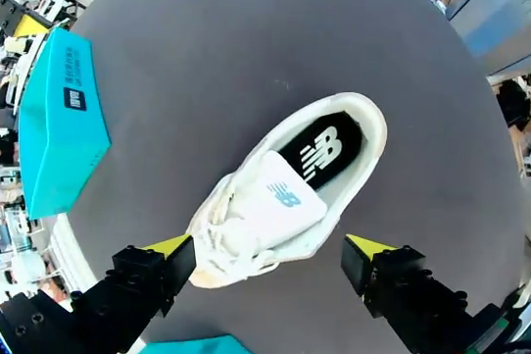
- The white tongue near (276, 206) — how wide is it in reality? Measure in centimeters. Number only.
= 6.0
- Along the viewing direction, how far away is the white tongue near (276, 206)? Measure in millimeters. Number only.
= 157
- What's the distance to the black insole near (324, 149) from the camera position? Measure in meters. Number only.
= 0.203
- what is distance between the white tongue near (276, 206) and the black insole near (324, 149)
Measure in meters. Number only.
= 0.082
